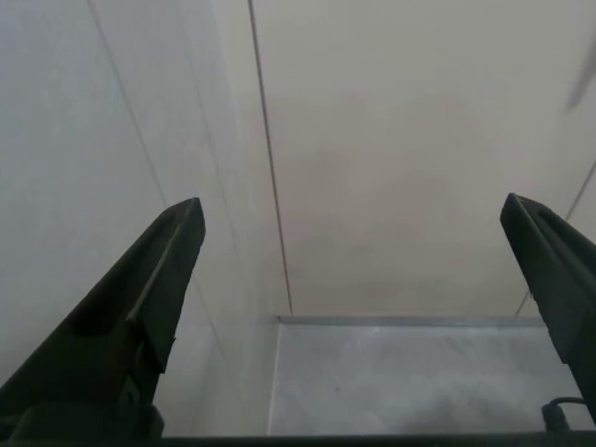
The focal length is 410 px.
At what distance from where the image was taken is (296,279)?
0.655 m

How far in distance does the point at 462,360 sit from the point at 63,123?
0.784 meters

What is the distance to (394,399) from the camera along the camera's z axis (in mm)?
718

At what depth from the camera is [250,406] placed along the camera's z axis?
54.7 cm

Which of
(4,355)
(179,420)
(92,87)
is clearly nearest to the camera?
(4,355)

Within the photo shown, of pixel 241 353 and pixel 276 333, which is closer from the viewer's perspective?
pixel 241 353

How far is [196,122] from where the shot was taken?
31.8 cm

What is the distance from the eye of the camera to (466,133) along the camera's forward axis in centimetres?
45.6

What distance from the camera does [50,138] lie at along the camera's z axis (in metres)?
0.161

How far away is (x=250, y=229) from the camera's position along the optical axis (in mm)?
538

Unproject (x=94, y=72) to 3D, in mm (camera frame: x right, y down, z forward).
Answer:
(-89, -66, 184)

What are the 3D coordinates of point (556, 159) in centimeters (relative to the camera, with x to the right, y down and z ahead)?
(31.7, -7.9, 47.2)

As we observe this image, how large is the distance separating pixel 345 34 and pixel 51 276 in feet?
1.078

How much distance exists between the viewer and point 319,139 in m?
0.474

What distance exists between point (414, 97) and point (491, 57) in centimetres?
8.3

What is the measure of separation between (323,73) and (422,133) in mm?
135

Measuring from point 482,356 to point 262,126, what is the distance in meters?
0.621

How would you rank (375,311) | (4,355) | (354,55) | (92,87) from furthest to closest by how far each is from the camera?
(375,311)
(354,55)
(92,87)
(4,355)

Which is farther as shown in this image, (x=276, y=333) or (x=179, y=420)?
(x=276, y=333)

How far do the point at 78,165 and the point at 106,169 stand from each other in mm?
20

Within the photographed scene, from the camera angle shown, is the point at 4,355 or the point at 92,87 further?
the point at 92,87

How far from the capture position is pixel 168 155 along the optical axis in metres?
0.263

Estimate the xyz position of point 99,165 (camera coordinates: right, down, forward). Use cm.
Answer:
(-9.0, -2.6, 19.1)
